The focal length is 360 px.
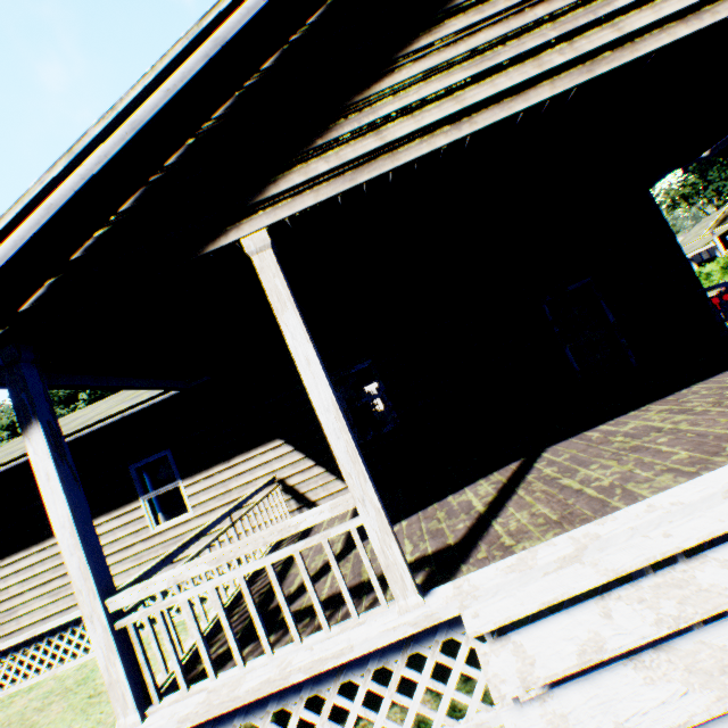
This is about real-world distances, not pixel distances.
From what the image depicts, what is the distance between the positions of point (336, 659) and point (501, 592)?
1.37 meters

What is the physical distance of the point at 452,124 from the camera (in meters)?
3.21

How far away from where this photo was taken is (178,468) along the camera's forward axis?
8195 millimetres

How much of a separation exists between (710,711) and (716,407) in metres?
3.70

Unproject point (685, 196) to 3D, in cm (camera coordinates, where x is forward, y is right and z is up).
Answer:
(6138, 5418, 2829)

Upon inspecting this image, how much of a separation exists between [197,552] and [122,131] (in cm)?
452

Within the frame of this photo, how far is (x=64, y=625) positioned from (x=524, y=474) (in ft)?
34.3

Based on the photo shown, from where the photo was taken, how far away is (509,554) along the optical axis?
10.6ft

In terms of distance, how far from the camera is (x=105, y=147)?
2.83m

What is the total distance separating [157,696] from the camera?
10.0 feet

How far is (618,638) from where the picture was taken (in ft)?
7.37

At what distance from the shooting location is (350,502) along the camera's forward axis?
3.07 metres

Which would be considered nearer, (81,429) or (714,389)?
(714,389)

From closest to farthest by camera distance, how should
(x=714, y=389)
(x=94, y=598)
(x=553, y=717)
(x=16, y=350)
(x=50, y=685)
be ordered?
1. (x=553, y=717)
2. (x=94, y=598)
3. (x=16, y=350)
4. (x=714, y=389)
5. (x=50, y=685)

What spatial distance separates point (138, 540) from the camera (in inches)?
320

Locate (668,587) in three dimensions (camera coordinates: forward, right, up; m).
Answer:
(2.45, 2.05, -1.51)

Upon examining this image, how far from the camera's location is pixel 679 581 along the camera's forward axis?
2457mm

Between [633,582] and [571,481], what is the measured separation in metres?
1.55

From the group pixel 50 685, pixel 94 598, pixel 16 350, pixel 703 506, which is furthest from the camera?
pixel 50 685

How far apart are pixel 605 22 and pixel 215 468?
9.08 m

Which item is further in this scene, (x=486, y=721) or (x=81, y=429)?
(x=81, y=429)

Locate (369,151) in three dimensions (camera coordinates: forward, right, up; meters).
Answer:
(3.24, 0.05, 1.89)

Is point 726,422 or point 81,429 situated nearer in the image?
point 726,422
